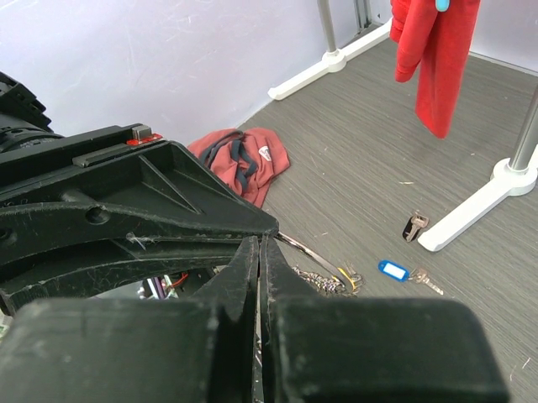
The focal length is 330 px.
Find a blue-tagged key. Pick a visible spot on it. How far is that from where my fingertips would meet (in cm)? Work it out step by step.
Where the fingertips would meet: pixel (259, 244), depth ~ 14.9 cm
Blue-tagged key: pixel (387, 268), depth ~ 52.1 cm
Forward = object depth - fingertip depth = 52.1 - 14.9 = 37.2 cm
Right of the fingertips ~ 19.8 cm
Down from the fingertips ~ 8.2 cm
Straight-line distance = sqrt(forward**2 + right**2 + down**2) = sqrt(37.2**2 + 19.8**2 + 8.2**2) = 42.9 cm
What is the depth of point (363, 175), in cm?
63.6
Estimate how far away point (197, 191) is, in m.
0.171
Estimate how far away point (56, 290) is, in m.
0.143
